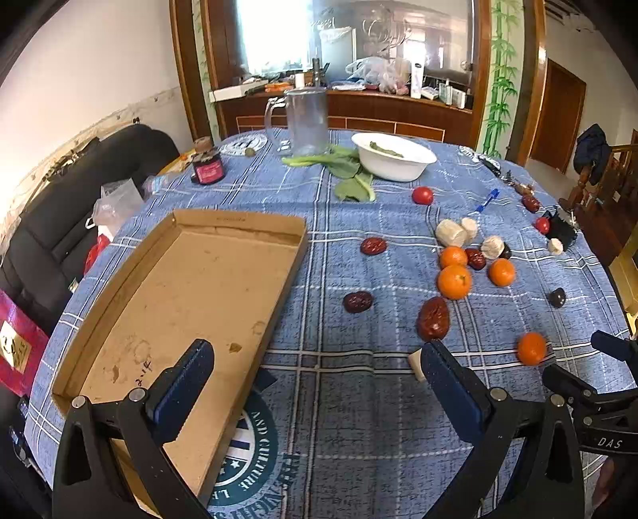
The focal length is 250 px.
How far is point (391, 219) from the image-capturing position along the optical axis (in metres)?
0.316

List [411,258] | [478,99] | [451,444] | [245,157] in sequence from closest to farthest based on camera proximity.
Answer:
[451,444] → [411,258] → [245,157] → [478,99]

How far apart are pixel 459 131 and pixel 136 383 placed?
1.133 meters

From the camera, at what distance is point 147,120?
1.006 m

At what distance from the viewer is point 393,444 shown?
14.1 cm

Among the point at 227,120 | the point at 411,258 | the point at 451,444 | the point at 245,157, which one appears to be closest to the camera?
the point at 451,444

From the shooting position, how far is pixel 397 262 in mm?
261

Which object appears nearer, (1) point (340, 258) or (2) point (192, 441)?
(2) point (192, 441)

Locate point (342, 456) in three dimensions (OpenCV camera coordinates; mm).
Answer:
(17, 133, 136)

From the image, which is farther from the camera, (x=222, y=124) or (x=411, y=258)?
(x=222, y=124)

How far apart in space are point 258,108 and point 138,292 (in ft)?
3.389

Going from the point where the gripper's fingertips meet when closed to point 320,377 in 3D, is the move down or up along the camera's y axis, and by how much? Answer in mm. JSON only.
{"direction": "down", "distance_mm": 52}

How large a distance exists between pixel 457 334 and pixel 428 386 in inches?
2.41

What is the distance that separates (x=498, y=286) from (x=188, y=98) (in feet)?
5.244

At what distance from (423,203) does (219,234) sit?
0.295 metres

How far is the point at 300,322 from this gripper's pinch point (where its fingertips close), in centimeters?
8.8

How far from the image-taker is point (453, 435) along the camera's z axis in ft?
0.448

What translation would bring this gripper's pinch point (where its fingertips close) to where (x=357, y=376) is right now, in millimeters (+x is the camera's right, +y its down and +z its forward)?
(31, 50, 48)

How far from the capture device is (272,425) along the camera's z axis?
6.12 inches

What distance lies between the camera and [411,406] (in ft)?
0.523

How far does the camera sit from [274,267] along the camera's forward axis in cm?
26.2

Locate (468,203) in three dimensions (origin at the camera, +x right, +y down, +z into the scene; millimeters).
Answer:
(249, -108, 341)

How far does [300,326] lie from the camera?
0.214 metres

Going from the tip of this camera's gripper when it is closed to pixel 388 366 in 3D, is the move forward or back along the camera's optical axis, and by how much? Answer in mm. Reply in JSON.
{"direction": "forward", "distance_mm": 54}

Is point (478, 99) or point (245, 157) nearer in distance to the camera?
point (245, 157)

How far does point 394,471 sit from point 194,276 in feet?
0.897

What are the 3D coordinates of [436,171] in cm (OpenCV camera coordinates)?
(23.5, -19.3, 42.0)
